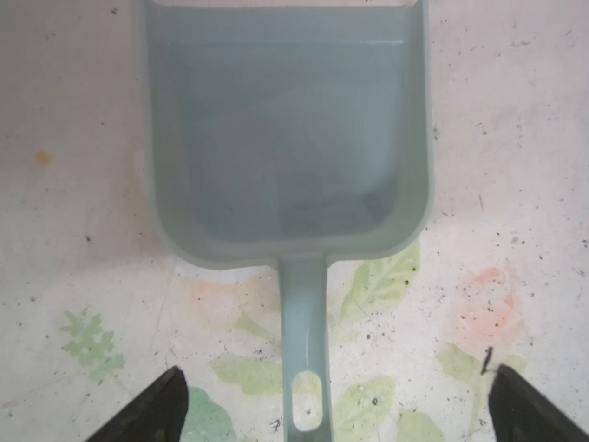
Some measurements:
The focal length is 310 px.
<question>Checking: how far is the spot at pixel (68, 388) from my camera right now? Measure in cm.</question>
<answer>In this image, the depth of the spot at pixel (68, 388) is roughly 16.8 centimeters.</answer>
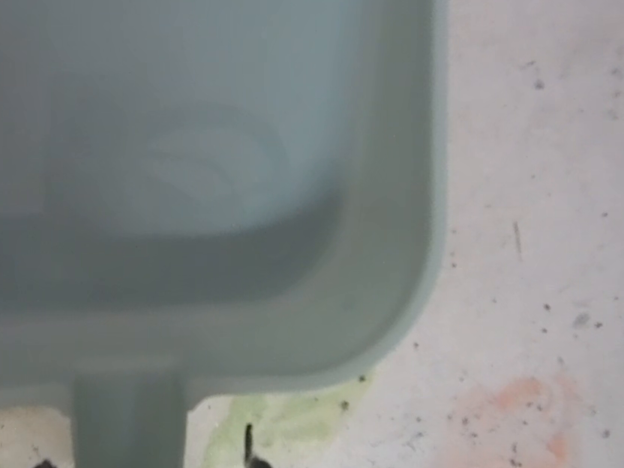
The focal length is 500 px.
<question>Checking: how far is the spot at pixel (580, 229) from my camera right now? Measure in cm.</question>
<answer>In this image, the depth of the spot at pixel (580, 229) is roughly 15.2 centimeters.</answer>
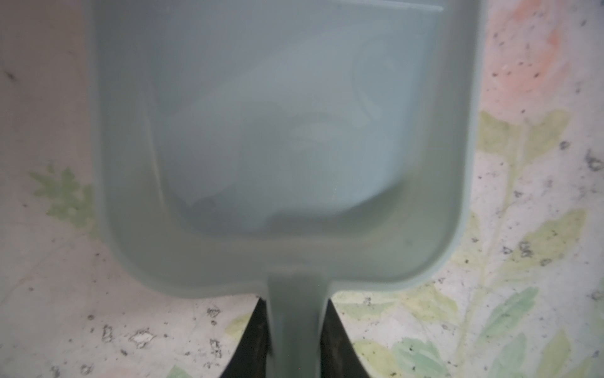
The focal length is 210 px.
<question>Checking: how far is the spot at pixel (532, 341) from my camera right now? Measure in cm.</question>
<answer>In this image, the depth of the spot at pixel (532, 341) is roughly 13.5 centimeters.</answer>
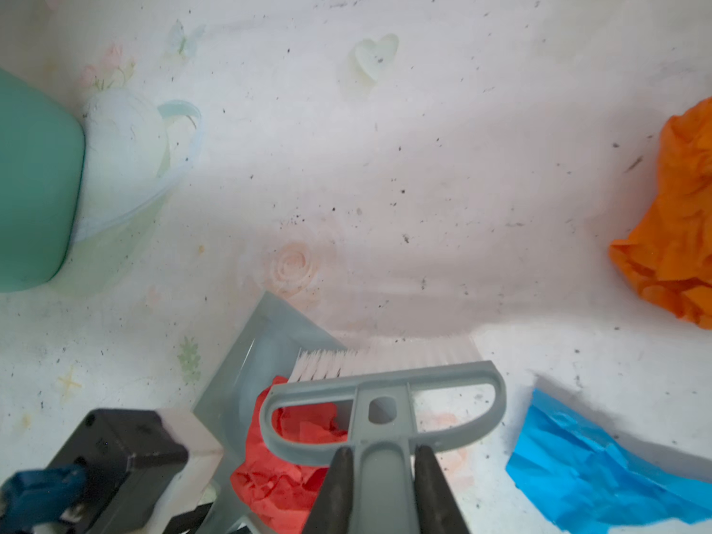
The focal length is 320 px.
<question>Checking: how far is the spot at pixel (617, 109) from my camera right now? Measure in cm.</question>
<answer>In this image, the depth of the spot at pixel (617, 109) is roughly 17.3 centimeters.</answer>
